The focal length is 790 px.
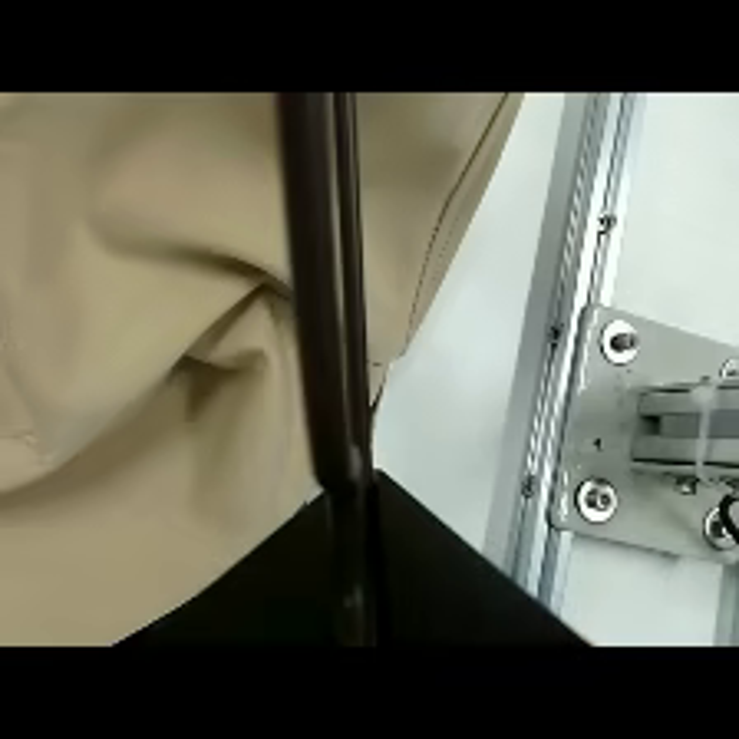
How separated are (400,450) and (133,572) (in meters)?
0.12

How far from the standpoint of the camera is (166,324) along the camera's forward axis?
10.69 inches

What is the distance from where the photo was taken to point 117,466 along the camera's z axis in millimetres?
289

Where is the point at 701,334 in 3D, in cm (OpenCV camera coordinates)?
(17.2, -2.3, 38.2)

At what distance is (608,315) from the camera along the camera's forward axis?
1.141 feet

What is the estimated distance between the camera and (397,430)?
1.078 ft

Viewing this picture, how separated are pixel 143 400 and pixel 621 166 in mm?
242

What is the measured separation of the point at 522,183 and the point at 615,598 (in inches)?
7.55

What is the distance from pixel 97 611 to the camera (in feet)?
0.93

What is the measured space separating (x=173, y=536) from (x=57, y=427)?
0.199 ft

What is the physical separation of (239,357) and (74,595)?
103 mm

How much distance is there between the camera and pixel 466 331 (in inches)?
13.46

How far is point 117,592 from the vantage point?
28.7cm

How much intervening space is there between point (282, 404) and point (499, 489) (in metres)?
0.11

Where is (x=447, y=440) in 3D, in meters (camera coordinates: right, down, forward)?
(0.043, 0.025, 0.336)

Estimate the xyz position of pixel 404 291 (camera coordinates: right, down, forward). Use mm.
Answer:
(23, -35, 311)

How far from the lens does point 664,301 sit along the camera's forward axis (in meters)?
0.38

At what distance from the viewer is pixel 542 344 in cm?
35.2
